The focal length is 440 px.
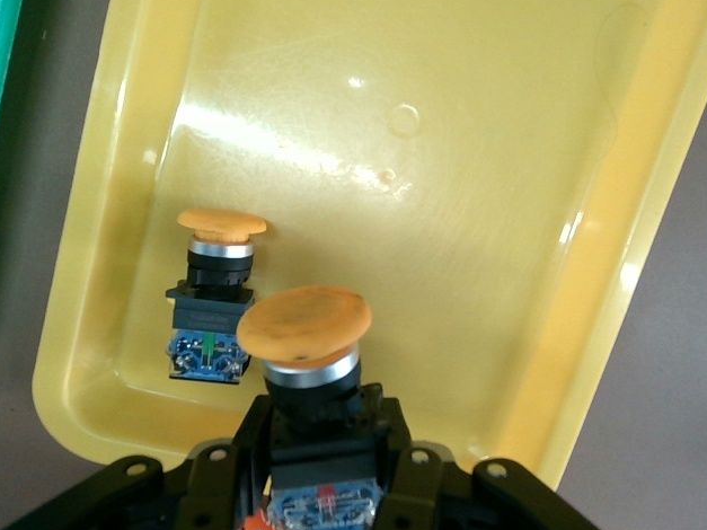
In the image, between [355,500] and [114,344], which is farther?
[114,344]

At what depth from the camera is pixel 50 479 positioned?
23.2 cm

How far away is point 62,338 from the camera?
0.195m

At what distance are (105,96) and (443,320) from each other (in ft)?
0.626

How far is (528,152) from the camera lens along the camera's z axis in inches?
8.94

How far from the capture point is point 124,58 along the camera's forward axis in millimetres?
179

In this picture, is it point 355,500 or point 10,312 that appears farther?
point 10,312

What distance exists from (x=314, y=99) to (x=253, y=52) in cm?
3.5

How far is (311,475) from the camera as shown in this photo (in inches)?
5.04

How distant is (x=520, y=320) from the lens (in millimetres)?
242

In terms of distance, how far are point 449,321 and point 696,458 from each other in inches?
7.49

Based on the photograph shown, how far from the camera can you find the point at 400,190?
22.4 centimetres

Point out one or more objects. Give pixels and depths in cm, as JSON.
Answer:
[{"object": "orange-capped button", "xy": [302, 324], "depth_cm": 12.7}]

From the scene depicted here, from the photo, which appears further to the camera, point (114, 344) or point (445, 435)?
point (445, 435)

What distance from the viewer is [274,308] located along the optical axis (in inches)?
5.44

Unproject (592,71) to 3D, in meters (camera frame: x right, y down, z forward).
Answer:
(0.125, -0.101, 0.224)

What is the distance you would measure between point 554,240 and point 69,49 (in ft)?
0.844

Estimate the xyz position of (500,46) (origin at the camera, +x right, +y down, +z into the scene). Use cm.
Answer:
(7.4, -11.0, 21.8)
